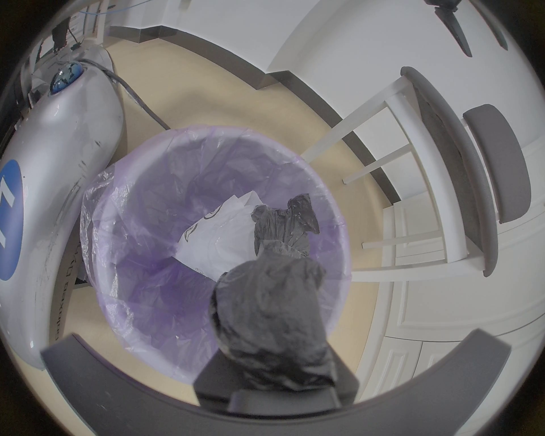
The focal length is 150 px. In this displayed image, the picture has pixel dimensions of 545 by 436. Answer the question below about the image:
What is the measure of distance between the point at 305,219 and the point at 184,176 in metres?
0.120

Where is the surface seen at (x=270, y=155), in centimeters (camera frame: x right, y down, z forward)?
(-0.2, -6.8, 15.4)

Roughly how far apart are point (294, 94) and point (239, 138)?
3.014ft

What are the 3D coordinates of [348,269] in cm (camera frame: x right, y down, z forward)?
(8.7, 5.8, 15.1)

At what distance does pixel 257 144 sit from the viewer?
0.467 feet

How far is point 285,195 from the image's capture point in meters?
0.189

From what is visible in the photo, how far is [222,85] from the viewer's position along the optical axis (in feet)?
1.590

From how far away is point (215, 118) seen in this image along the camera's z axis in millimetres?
419

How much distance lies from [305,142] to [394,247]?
2.409 feet

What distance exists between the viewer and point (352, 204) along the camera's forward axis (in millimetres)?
695

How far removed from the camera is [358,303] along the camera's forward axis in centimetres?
52.4

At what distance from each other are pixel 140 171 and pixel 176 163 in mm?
38

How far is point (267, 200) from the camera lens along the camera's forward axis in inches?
7.84

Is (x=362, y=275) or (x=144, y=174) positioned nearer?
(x=144, y=174)

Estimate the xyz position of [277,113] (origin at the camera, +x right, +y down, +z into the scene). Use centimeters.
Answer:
(2.7, -49.7, 60.6)

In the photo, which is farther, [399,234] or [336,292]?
[399,234]

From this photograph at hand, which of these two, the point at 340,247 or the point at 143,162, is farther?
the point at 340,247

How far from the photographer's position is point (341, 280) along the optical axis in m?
0.146

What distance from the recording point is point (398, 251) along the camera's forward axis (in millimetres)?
627

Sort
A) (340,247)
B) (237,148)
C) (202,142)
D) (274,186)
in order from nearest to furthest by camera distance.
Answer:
1. (202,142)
2. (237,148)
3. (340,247)
4. (274,186)

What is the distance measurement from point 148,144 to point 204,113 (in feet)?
1.486

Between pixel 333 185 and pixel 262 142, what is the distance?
0.593 metres

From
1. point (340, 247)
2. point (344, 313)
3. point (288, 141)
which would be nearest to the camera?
point (340, 247)
